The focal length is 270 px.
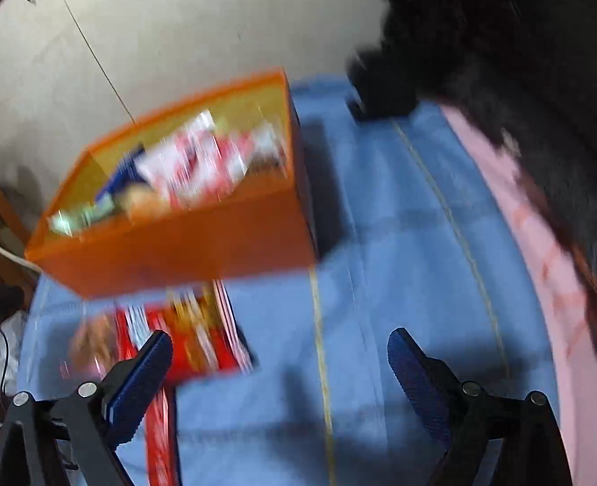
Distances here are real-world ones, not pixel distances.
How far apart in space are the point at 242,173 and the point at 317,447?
0.732 ft

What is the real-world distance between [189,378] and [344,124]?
0.380m

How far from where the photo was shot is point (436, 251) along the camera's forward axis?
23.6 cm

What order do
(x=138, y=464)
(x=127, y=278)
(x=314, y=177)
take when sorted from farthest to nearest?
(x=314, y=177) > (x=127, y=278) > (x=138, y=464)

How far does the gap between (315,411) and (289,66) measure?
45.3 centimetres

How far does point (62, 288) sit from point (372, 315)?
0.450 meters

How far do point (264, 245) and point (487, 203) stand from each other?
24.6cm

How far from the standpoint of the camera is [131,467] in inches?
6.27

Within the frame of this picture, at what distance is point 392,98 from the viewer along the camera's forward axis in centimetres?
33.8

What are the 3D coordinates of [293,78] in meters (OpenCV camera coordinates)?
(-0.004, -0.270, 0.391)

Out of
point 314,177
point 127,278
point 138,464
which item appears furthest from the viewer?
point 314,177

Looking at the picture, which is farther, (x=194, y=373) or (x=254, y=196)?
(x=194, y=373)

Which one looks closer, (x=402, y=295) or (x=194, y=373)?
(x=194, y=373)

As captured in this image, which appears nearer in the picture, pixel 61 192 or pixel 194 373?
pixel 194 373

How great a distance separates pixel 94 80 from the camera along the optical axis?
31.4cm

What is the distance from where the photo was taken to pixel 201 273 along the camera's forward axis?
0.815 feet

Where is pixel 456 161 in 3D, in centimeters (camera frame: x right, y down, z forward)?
(20.1, -10.5, 29.6)

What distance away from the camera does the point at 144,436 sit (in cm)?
18.0

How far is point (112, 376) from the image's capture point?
6.7 cm

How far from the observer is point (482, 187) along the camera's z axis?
0.867ft

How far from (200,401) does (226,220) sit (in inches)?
6.15

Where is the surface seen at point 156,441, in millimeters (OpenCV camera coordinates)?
(-121, 173, 168)

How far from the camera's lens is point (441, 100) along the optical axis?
0.347m
